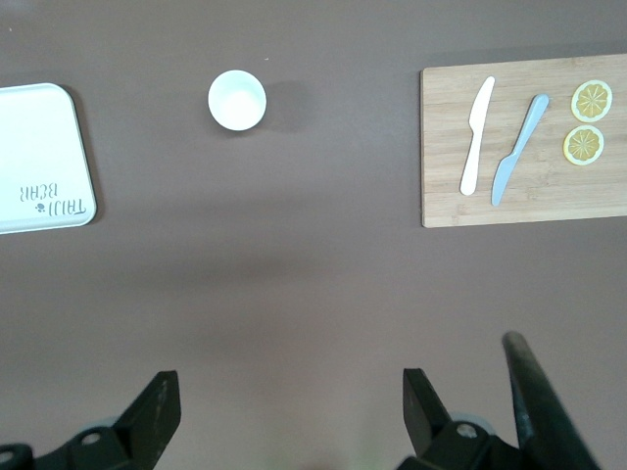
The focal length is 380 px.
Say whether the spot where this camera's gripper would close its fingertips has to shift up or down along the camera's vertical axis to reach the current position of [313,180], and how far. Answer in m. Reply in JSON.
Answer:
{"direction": "up", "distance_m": 0.148}

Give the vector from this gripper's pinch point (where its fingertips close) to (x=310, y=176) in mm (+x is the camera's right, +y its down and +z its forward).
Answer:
(2, -154, 434)

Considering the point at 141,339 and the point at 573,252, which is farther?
the point at 141,339

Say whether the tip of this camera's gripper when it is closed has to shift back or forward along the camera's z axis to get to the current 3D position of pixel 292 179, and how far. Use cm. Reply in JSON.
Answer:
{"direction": "forward", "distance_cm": 43.6}

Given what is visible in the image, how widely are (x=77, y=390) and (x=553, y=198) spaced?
87.5cm

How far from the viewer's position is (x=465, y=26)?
548 millimetres

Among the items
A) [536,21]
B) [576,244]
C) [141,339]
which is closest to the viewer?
[536,21]

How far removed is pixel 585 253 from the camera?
614mm

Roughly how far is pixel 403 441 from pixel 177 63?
74.8 cm

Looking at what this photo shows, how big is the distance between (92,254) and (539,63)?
0.758 metres

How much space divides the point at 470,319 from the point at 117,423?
2.050ft

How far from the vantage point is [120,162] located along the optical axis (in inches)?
23.57

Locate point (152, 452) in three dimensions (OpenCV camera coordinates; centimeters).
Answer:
(-5.4, 7.2, 12.5)

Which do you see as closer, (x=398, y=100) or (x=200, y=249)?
(x=398, y=100)

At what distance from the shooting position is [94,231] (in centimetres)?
62.2

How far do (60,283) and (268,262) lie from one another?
36.1 centimetres

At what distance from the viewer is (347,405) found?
679 mm

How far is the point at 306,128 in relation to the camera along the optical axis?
22.98 inches

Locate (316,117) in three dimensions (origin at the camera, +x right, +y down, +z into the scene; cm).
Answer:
(0.2, -18.2, 58.0)

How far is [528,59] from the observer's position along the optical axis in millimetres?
556

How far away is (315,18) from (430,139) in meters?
0.246

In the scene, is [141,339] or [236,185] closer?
[236,185]

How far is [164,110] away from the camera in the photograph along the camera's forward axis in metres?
0.581

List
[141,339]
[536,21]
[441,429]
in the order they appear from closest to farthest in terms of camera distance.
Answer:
1. [441,429]
2. [536,21]
3. [141,339]

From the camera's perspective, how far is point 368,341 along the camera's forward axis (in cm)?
65.3

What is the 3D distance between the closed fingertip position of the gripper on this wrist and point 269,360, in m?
0.529

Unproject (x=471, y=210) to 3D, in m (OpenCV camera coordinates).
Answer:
(0.244, -0.042, 0.591)
